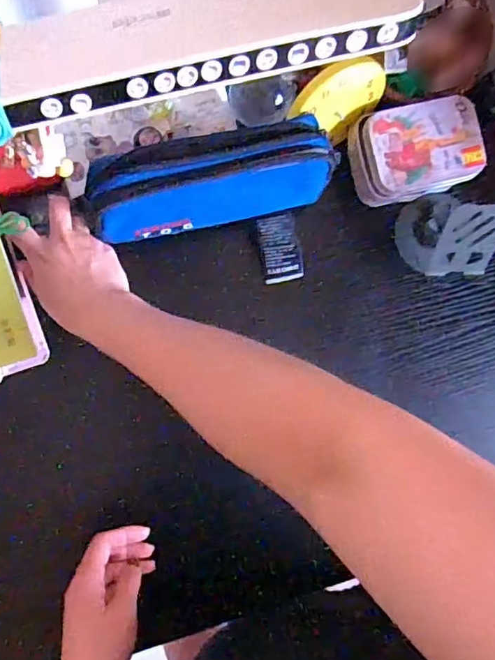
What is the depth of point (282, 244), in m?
0.531
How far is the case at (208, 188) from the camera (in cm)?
49.5
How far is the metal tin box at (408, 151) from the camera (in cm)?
52.2
